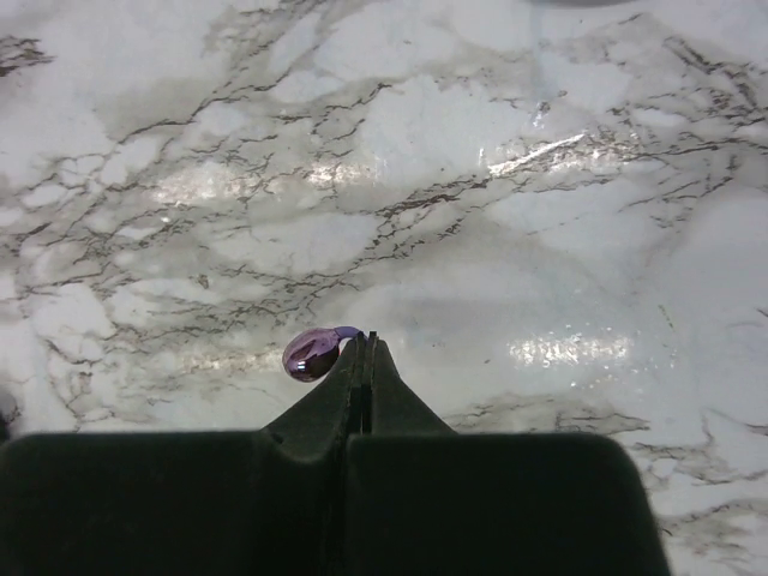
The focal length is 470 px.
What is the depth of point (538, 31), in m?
0.179
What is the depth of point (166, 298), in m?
0.222
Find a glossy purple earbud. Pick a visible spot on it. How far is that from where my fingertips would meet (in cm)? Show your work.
Where the fingertips would meet: at (367, 353), depth ≈ 14.9 cm
Glossy purple earbud: at (310, 354), depth ≈ 14.0 cm
Forward = object depth − fingertip depth = 14.0 − 14.9 = -0.9 cm
Right of the fingertips ≈ -1.7 cm
Down from the fingertips ≈ -0.1 cm
Distance = √(forward² + right² + down²) = √((-0.9)² + (-1.7)² + (-0.1)²) = 1.9 cm
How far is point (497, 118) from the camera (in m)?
0.187
